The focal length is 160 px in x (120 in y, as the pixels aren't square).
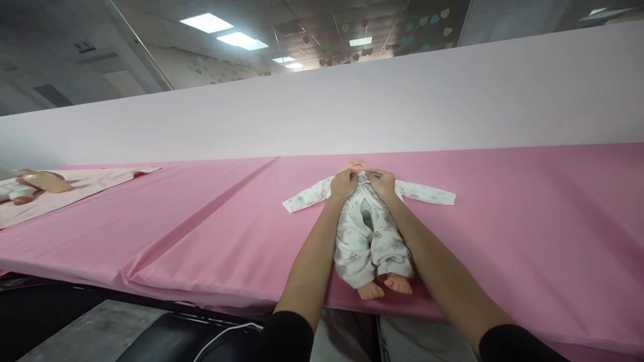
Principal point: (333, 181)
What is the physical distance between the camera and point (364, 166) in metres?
0.511

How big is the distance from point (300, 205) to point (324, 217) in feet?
0.528

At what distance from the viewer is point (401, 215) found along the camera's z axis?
328 millimetres

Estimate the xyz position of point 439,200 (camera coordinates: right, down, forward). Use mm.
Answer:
(303, 71, 449)

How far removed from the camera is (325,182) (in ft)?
1.591

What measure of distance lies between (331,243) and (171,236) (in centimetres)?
43.1

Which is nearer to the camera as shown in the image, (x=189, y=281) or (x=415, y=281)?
(x=415, y=281)

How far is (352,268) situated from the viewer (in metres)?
0.266

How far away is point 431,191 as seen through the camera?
0.466 metres

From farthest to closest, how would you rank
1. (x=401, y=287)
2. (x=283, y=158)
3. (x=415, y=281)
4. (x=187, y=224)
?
(x=283, y=158) > (x=187, y=224) > (x=415, y=281) > (x=401, y=287)

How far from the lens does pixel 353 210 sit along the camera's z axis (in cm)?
36.5

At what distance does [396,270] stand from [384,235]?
7.1cm

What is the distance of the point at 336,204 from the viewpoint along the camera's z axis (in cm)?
35.6

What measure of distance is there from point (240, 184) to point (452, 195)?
75.8cm

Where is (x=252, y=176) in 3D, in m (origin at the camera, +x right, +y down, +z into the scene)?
(-0.363, -0.029, 0.693)

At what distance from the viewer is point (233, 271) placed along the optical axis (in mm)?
317

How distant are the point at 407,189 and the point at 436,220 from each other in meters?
0.126

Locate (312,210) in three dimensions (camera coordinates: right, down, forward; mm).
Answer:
(-66, 116, 472)

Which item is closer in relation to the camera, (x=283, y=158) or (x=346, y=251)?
(x=346, y=251)

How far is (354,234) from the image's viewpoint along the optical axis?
0.312m

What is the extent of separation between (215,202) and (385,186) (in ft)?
1.838

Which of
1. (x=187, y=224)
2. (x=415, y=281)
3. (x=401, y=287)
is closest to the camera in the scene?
(x=401, y=287)

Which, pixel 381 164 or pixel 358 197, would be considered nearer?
pixel 358 197
